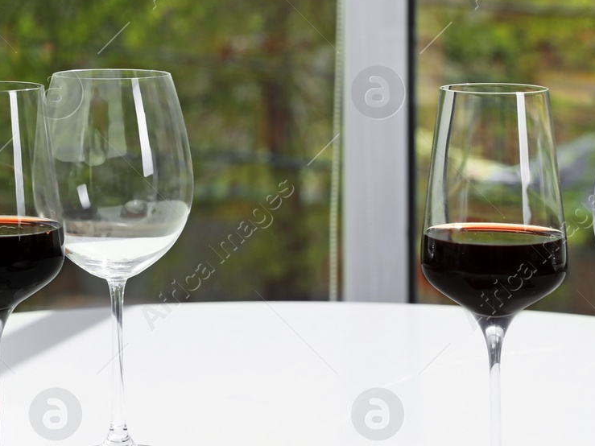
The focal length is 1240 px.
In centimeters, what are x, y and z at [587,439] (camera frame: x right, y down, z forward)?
(22, 16, 94)

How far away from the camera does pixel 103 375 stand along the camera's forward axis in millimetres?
1105

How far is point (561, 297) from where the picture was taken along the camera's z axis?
3446 mm

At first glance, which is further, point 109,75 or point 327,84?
point 327,84

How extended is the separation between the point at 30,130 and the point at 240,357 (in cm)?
45

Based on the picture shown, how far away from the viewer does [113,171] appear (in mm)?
847

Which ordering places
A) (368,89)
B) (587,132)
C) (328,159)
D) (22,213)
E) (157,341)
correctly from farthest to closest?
(328,159) → (587,132) → (368,89) → (157,341) → (22,213)

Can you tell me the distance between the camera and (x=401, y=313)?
1.35 metres

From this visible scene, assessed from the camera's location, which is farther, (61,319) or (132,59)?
(132,59)

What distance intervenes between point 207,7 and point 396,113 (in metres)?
1.76

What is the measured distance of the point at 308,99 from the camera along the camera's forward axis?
407 cm

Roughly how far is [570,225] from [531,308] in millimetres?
796

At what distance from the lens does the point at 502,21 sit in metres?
3.55

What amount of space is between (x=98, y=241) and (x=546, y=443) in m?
0.36

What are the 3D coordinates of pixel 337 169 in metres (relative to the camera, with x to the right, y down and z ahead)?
(0.08, -0.11, 2.61)

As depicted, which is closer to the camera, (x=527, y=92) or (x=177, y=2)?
(x=527, y=92)

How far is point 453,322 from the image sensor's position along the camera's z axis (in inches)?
51.4

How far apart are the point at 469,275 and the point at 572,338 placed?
1.60ft

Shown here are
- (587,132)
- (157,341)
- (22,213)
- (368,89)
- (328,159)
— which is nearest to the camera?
(22,213)

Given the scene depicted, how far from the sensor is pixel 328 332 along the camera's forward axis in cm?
126

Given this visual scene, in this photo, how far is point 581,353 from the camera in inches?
47.1

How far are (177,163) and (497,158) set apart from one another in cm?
23

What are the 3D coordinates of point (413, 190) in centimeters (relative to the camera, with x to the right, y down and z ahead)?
(24, -7, 255)
